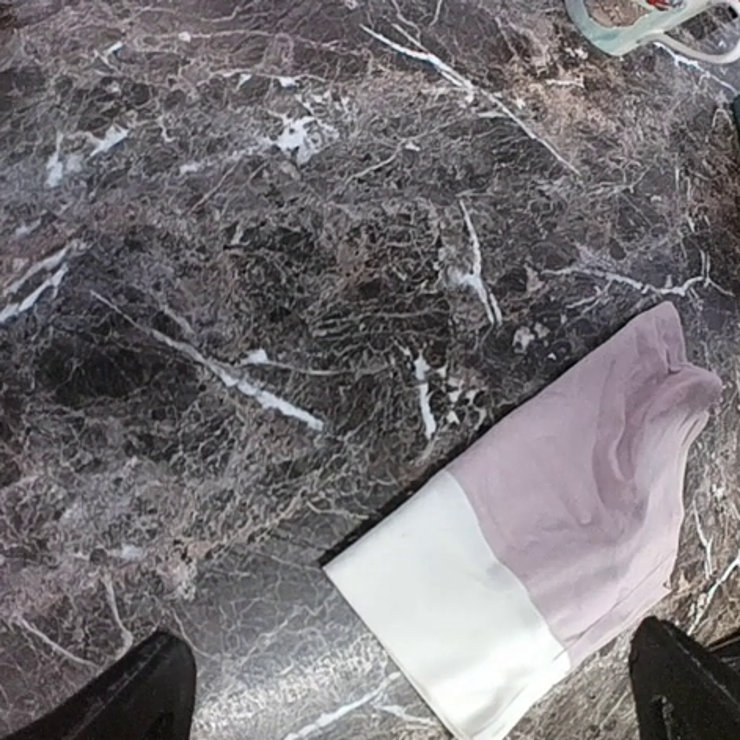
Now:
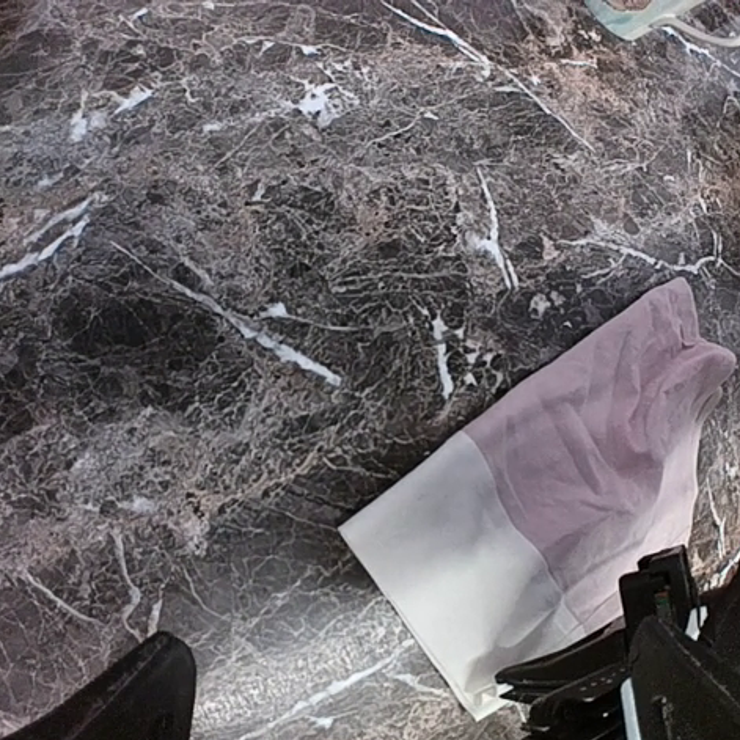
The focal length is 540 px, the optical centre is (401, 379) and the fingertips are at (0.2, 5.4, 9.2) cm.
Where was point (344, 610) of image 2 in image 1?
[331, 647]
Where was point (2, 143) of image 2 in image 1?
out of view
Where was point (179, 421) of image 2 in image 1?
[164, 471]
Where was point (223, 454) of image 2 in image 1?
[208, 502]
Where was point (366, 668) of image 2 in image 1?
[354, 701]
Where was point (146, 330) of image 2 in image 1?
[129, 381]
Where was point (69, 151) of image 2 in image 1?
[46, 197]
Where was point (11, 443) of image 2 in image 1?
[1, 495]
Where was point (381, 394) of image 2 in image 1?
[363, 437]
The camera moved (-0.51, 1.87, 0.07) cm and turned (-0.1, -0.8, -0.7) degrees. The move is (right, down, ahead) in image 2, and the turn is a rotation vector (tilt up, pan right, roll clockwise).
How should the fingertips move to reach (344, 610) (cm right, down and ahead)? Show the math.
Match in image 1: (331, 647)
Lens distortion: too large to triangulate
Estimated depth ~ 22.4 cm
Right of the camera ~ -2.5 cm
Down from the camera ~ 10.3 cm
Offset = (right, down, depth) - fingertips = (-2.5, 10.3, 22.4) - (0.2, 5.4, 9.2) = (-2.7, 4.9, 13.2) cm
Between the fingers? no
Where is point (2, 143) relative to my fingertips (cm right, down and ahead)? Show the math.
Match in image 1: out of view, so can't triangulate
Estimated depth ~ 17.7 cm
Right of the camera ~ -17.7 cm
Down from the camera ~ -10.4 cm
Offset = (right, down, depth) - fingertips = (-17.7, -10.4, 17.7) - (0.2, 5.4, 9.2) = (-17.9, -15.8, 8.5) cm
Between the fingers? no
